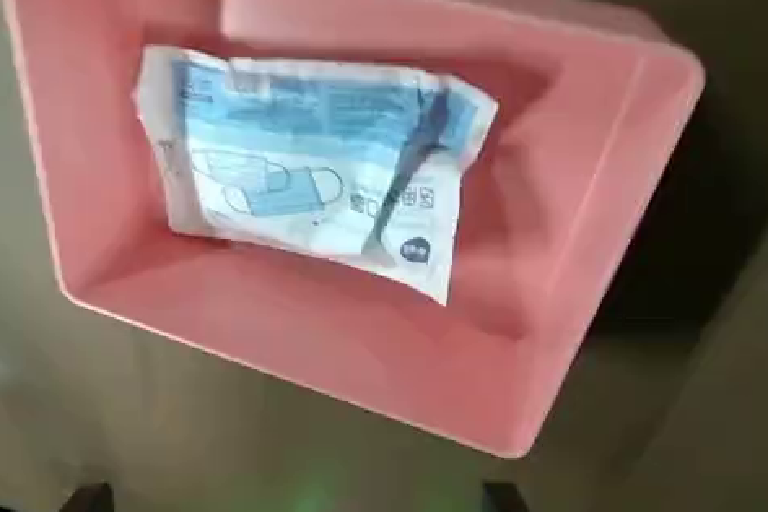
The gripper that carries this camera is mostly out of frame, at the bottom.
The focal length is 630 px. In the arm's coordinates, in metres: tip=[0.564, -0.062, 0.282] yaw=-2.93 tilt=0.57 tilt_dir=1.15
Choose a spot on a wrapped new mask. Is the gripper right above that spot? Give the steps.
Wrapped new mask: pixel (311, 173)
Where the gripper would land: (480, 141)
Error right in the image ≈ -0.102 m
Error up in the image ≈ -0.033 m
Image right, in the arm's axes = (cos(yaw), sin(yaw)) = (cos(-2.93), sin(-2.93)) = (-0.978, -0.210)
Image up, in the arm's axes = (-sin(yaw), cos(yaw)) = (0.210, -0.978)
Move = error right · image right + error up · image up = -0.102 · (-0.978, -0.210) + (-0.033) · (0.210, -0.978) = (0.093, 0.054) m
New position = tip + move = (0.564, -0.062) + (0.093, 0.054) = (0.657, -0.008) m
Length of the move = √(0.093² + 0.054²) = 0.108 m
Lined up (within 0.02 m)? 0.108 ≥ 0.02, so no
